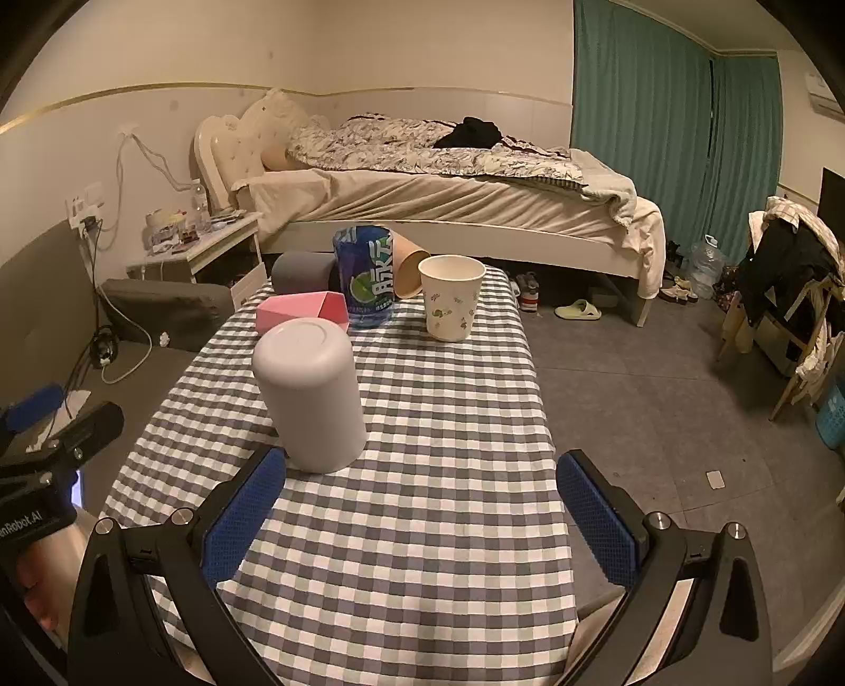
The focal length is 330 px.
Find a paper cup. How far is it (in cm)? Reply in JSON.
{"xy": [441, 282], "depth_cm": 31.4}
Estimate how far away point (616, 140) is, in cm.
198.3
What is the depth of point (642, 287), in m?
1.206
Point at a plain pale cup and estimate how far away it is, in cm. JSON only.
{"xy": [303, 363], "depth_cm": 18.2}
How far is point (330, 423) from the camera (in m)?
0.205
